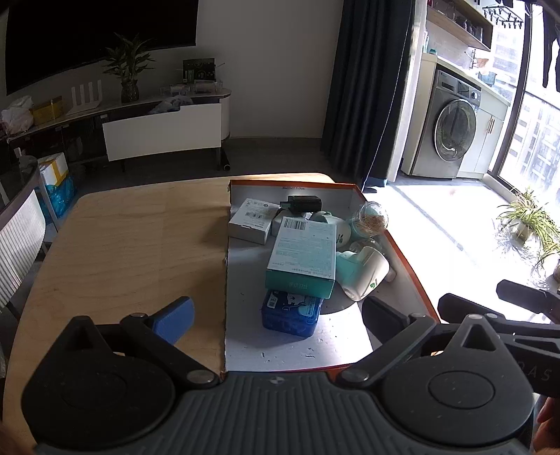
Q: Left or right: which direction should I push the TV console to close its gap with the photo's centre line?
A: right
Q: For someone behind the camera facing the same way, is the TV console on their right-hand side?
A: no
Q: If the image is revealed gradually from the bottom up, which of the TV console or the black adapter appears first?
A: the black adapter
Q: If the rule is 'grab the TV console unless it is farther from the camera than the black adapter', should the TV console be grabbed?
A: no
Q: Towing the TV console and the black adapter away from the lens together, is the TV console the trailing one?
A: no
